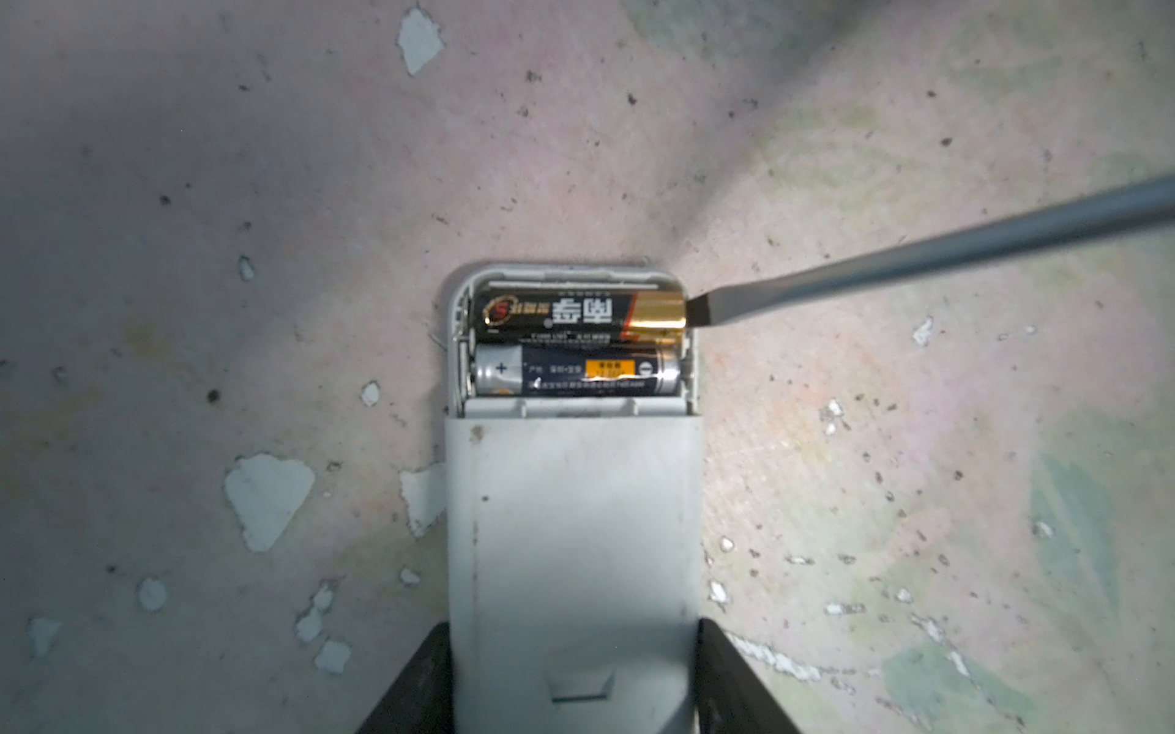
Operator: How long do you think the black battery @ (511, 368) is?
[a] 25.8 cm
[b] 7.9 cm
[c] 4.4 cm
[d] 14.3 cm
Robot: [c]
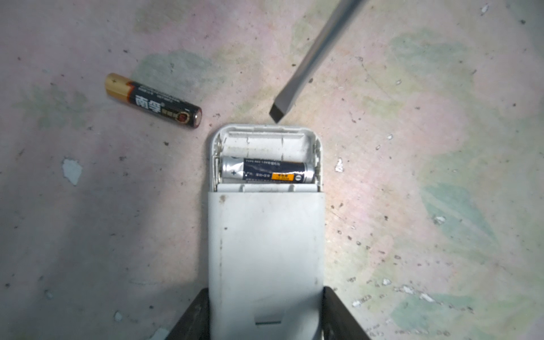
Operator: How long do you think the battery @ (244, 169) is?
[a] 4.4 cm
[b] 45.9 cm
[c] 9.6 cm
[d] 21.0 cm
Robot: [a]
